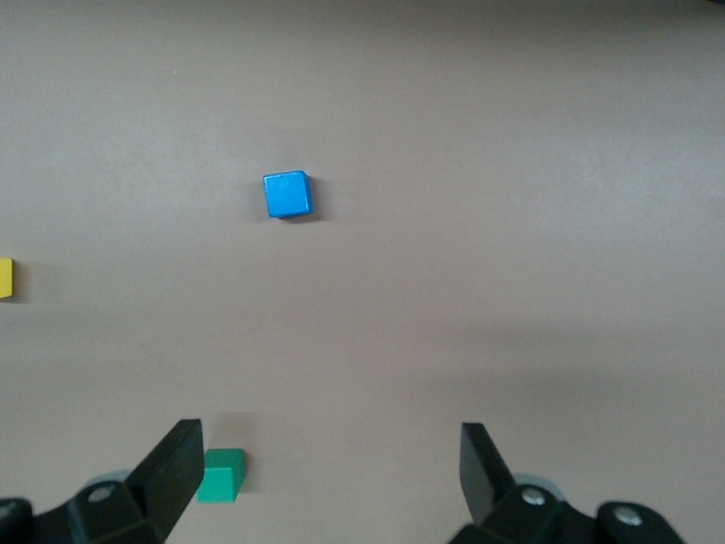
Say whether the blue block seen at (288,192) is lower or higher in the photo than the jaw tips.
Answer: higher
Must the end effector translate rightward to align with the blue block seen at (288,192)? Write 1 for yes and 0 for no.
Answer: 0
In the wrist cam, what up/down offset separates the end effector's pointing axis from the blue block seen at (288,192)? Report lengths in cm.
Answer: 11.4 up
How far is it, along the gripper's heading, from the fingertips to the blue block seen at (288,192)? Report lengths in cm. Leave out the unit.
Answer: 37.4
